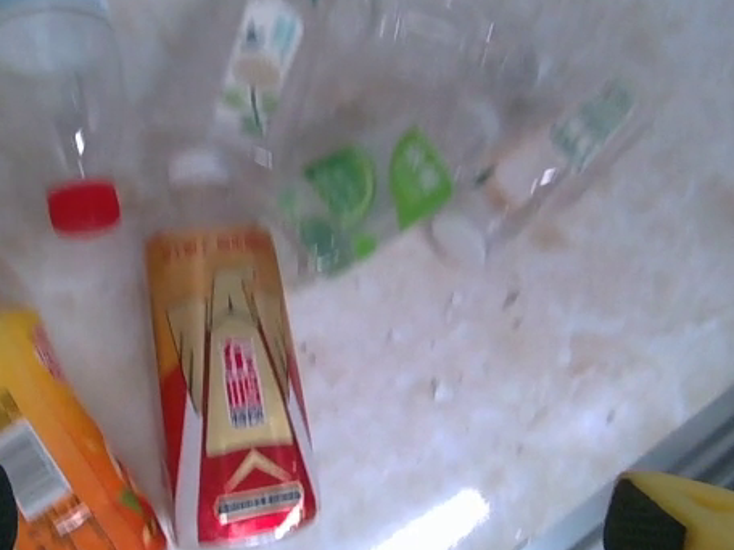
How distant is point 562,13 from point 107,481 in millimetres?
448

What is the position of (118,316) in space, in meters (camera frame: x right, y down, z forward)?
(-0.128, 0.021, 0.315)

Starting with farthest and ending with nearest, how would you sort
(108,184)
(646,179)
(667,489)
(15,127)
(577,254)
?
(646,179)
(577,254)
(15,127)
(108,184)
(667,489)

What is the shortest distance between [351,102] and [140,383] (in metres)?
0.21

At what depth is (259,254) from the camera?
0.945ft

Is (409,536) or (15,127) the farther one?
(409,536)

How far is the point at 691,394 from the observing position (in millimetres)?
452

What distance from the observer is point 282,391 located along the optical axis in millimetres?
276

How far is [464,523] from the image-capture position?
0.37 metres

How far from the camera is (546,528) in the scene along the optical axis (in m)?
0.39

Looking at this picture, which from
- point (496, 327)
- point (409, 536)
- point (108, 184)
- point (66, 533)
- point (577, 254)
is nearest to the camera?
point (66, 533)

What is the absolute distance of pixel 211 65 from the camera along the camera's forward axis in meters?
0.30

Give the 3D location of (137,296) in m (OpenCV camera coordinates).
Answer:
(-0.120, 0.011, 0.321)

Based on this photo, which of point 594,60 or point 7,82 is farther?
point 594,60

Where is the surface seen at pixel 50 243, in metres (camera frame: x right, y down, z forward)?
(-0.162, -0.016, 0.309)

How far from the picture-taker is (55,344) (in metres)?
0.30

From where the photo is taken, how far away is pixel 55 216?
0.28 m

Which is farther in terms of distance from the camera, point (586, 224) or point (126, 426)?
point (586, 224)

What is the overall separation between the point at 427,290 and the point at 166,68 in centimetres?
20.2

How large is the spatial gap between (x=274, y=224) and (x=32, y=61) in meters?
0.14

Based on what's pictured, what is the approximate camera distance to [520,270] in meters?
0.42

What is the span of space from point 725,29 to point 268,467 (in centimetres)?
53.7

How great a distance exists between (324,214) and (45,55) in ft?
0.52
